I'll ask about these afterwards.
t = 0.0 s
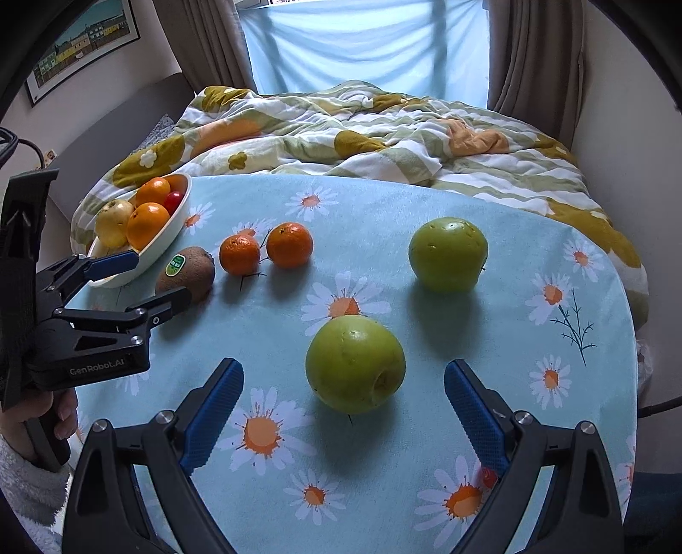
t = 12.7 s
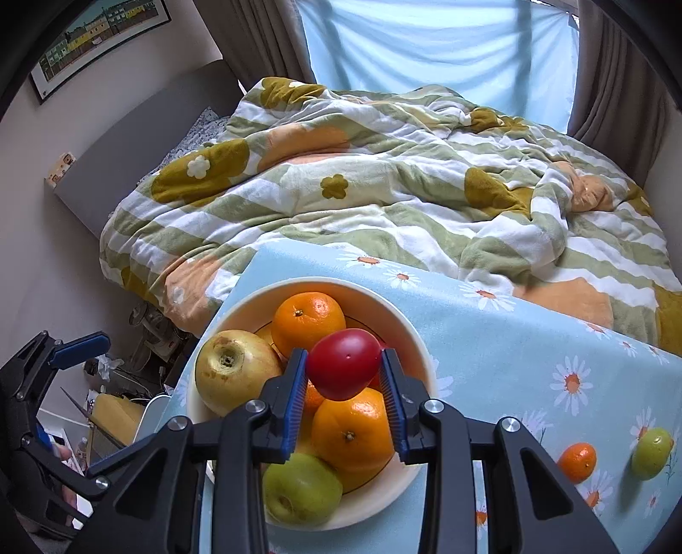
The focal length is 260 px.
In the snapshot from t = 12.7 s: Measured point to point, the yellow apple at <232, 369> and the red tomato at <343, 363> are 3.8in apart.
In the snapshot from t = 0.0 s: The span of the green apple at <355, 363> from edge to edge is 2.0in.
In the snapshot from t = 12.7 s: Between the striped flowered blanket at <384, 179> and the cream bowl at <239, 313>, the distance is 18.2in.
